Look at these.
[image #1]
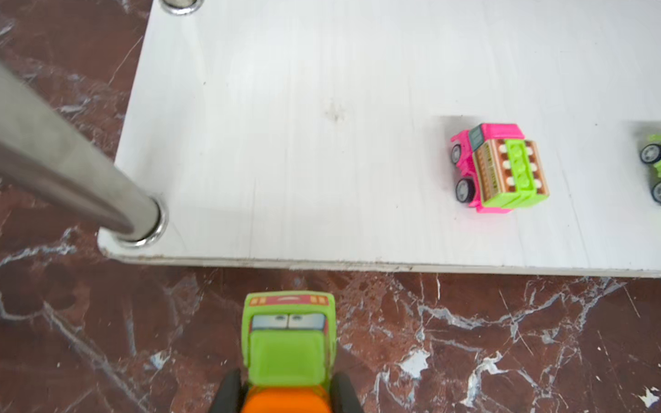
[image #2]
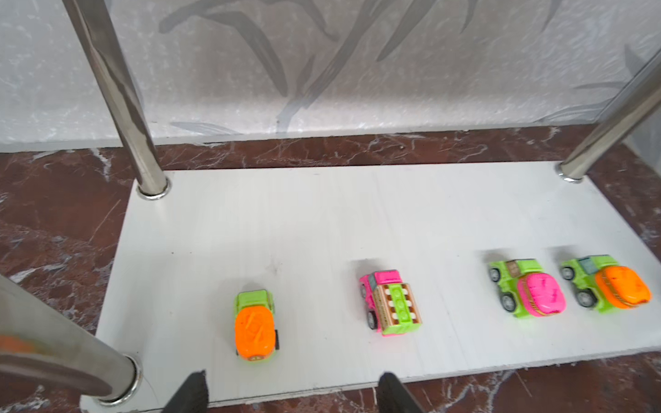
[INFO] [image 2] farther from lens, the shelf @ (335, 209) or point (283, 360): the shelf @ (335, 209)
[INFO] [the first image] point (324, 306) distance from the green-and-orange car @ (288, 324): 0.5 inches
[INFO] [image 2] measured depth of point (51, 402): 8.7 inches
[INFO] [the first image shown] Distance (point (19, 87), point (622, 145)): 12.0 inches
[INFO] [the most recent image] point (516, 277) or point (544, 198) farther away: point (544, 198)
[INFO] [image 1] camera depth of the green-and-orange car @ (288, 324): 3.3 inches
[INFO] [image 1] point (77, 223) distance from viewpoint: 8.5 inches
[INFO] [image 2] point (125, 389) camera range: 7.2 inches
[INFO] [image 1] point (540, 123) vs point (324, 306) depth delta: 4.8 inches
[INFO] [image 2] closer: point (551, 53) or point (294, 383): point (294, 383)
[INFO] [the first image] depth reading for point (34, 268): 7.9 inches
